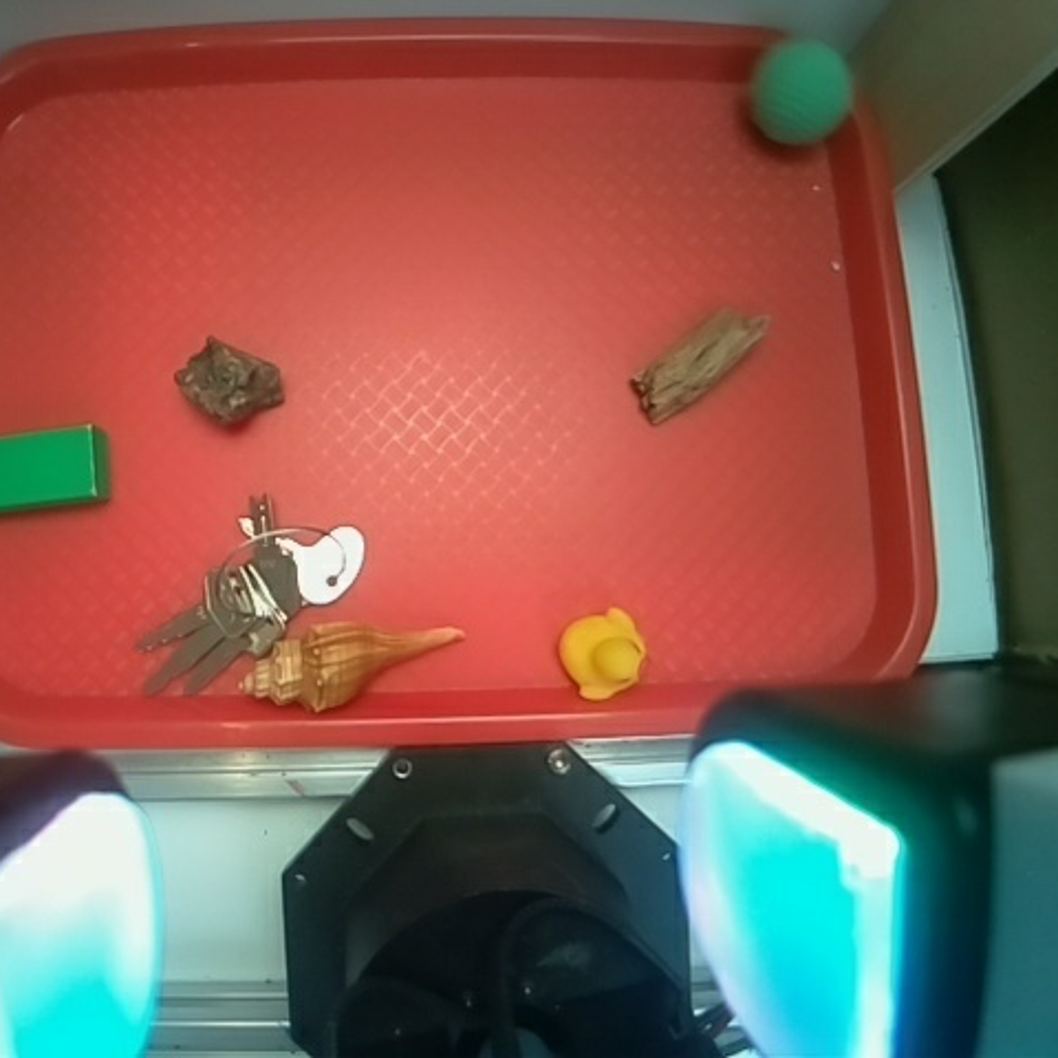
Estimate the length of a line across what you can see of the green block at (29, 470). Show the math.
True size ~ 3.0 cm
Edges: (25, 434), (34, 508)
Size in the image = sqrt((34 - 25)**2 + (508 - 434)**2) = 75 px
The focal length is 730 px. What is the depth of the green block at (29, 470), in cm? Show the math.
Depth = focal length * true size / size in the image = 730 * 3.0 / 75 = 29.2 cm
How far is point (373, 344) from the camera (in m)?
0.299
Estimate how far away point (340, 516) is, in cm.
29.2
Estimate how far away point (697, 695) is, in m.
0.284
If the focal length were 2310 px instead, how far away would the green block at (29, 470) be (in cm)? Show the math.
Depth = focal length * true size / size in the image = 2310 * 3.0 / 75 = 92.4 cm
